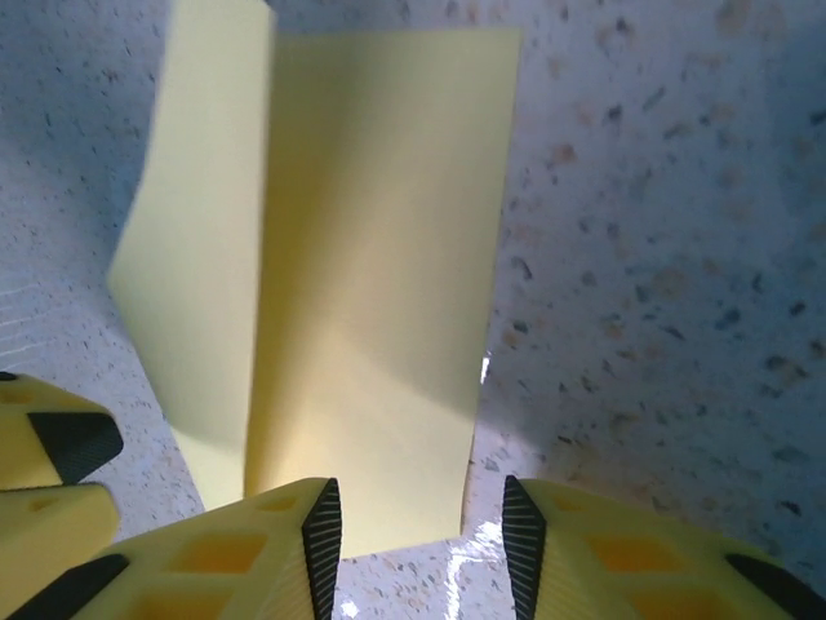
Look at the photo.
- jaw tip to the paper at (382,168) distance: 6.4 cm
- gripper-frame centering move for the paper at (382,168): left 0.8 cm; up 5.4 cm
